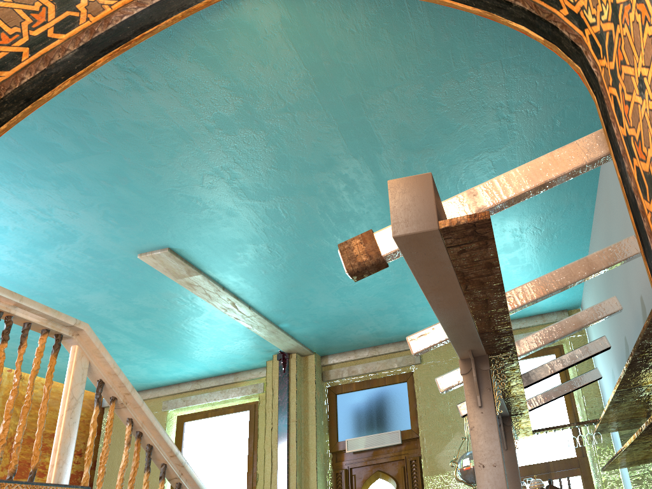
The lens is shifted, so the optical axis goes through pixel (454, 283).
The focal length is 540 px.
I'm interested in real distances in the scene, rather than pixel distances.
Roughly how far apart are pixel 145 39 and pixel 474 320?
8.34ft

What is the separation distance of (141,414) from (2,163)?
7.39 ft

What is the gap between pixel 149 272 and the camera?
603cm

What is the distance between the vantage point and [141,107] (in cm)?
395

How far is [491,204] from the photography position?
7.99 ft

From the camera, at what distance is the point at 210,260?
5.99 m

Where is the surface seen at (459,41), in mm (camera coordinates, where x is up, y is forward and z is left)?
(1700, 3814, 11)

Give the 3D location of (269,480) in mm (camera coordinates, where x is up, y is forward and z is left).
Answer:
(-3035, 8354, 2830)

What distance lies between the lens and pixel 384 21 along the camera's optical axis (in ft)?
11.7

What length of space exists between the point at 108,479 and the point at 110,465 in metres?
0.24

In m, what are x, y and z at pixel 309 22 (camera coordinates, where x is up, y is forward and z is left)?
(1.69, 3.51, 0.98)

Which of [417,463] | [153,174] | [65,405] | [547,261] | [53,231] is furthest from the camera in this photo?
[417,463]

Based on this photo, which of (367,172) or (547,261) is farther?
(547,261)

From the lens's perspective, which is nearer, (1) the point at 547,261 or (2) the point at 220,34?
(2) the point at 220,34

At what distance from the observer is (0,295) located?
131 inches

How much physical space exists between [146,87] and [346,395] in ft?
20.9

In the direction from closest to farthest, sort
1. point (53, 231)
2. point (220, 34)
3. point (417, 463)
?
point (220, 34), point (53, 231), point (417, 463)

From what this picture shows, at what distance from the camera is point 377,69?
393 cm

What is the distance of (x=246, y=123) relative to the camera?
4223 mm

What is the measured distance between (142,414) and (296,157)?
2.45m

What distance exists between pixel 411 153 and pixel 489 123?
0.74 metres

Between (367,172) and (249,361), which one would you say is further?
(249,361)

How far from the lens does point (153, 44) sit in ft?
11.5
